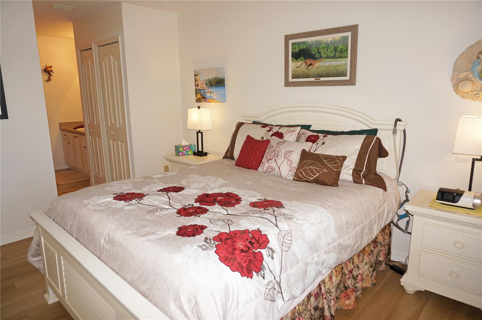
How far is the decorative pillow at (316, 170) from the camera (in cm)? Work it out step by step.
Opposite edges: (297, 164), (341, 171)
Real size ≈ 33.4 cm
Size in pixels = √((341 − 297)² + (171 − 164)²) = 45 px
Focal length ≈ 320 px
Distance = focal length × real size / size in pixels = 320 × 33.4 / 45 = 237.5 cm
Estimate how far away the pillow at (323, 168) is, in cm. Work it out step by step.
Opposite edges: (297, 164), (341, 171)
Real size ≈ 33.4 cm
Size in pixels = √((341 − 297)² + (171 − 164)²) = 45 px
Distance = focal length × real size / size in pixels = 320 × 33.4 / 45 = 237.5 cm
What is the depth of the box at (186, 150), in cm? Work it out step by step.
Opposite edges: (174, 150), (195, 149)
Real size ≈ 26.1 cm
Size in pixels = √((195 − 174)² + (150 − 149)²) = 21 px
Distance = focal length × real size / size in pixels = 320 × 26.1 / 21 = 397.7 cm
